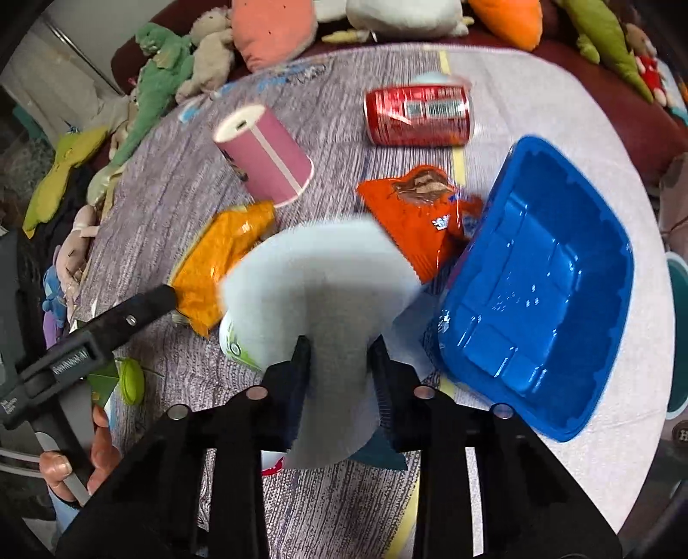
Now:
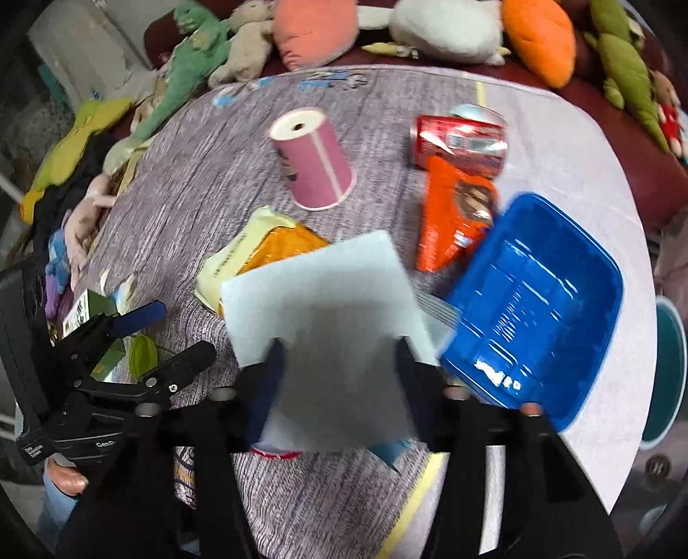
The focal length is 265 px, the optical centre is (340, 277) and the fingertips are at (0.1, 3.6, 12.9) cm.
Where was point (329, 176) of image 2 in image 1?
[281, 170]
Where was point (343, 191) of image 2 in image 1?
[301, 184]
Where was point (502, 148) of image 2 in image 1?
[467, 108]
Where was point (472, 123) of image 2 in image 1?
[430, 87]
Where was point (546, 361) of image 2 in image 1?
[549, 343]
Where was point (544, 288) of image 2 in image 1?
[544, 253]
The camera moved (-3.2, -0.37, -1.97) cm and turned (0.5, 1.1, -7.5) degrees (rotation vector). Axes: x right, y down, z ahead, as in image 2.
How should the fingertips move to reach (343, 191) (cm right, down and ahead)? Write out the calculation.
Same point in image 1: (301, 184)
Lens distortion: small
With the camera's turn undone = (301, 184) rotated by (-0.5, -1.1, 7.5) degrees = (308, 182)
Disparity in x = 308 - 343 = -35 px
Pixels from centre = 308 - 340 = -32 px
Depth = (focal length · move right - pixels from centre · move ahead) / disparity = (265 · (-3.2) - (-32) · (-1.97)) / (-35) = (-848 - 63.04) / (-35) = -911.04 / (-35) = 26.0 cm
Right of the camera ≈ 0.3 cm
Down from the camera ≈ -8.7 cm
Offset = (right, down, depth) - fingertips = (0.3, -8.7, 26.0) - (0.1, 3.6, 12.9) = (0.2, -12.3, 13.1) cm
Is that point where the fingertips would close? no
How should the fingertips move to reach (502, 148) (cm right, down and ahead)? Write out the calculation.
Same point in image 1: (467, 108)
Lens distortion: too large to triangulate
Depth ≈ 18.9 cm
Right of the camera ≈ 15.0 cm
Down from the camera ≈ -11.9 cm
Offset = (right, down, depth) - fingertips = (15.0, -11.9, 18.9) - (0.1, 3.6, 12.9) = (14.9, -15.5, 6.0) cm
Is that point where the fingertips would close? no
